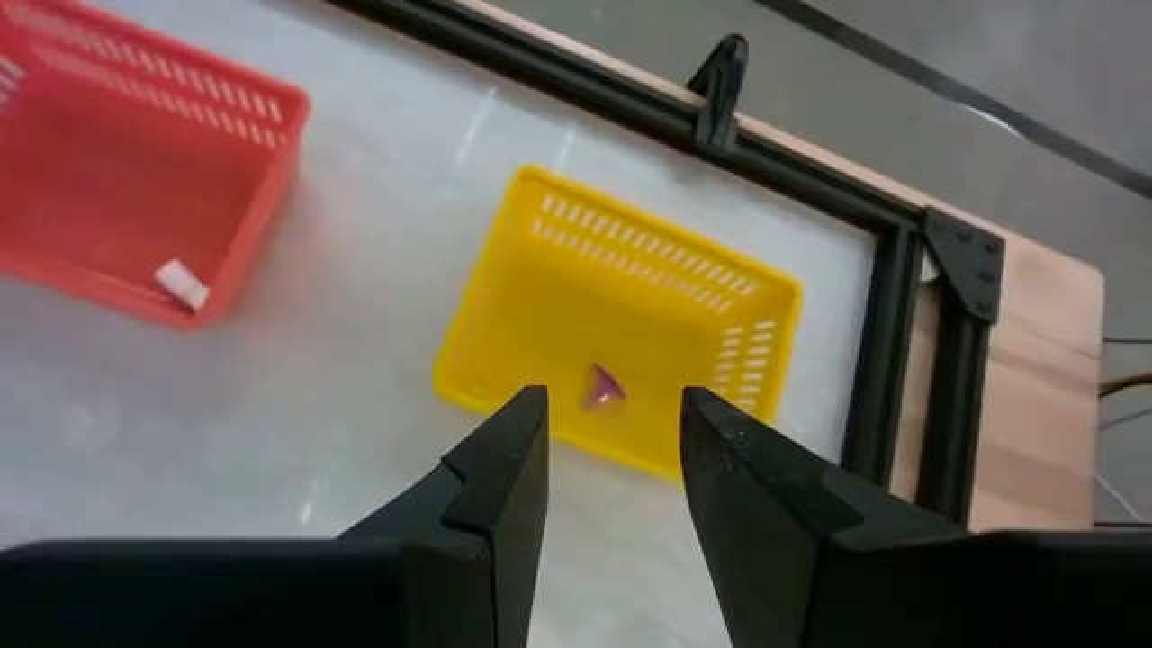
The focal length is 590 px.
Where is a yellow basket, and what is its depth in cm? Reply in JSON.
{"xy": [620, 333], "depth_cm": 32.3}
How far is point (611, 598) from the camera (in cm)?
29.5
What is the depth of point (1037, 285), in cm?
40.5
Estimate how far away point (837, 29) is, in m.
1.566
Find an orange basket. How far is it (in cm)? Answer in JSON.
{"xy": [134, 153], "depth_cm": 28.5}
